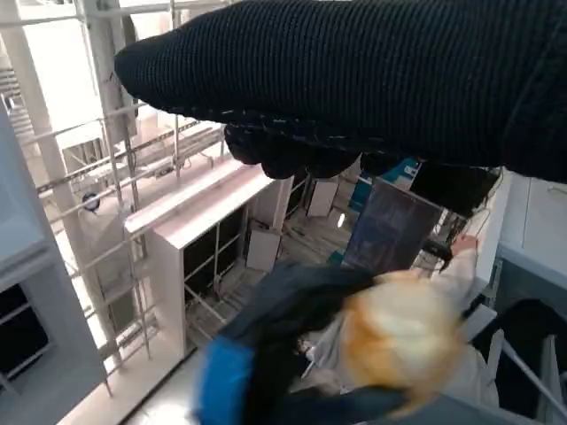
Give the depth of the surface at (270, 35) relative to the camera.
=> About 7.3 centimeters
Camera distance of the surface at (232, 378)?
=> About 15.5 centimeters
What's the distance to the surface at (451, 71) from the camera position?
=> About 6.3 centimeters
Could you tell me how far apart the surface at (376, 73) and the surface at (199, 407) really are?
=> About 15.2 centimeters
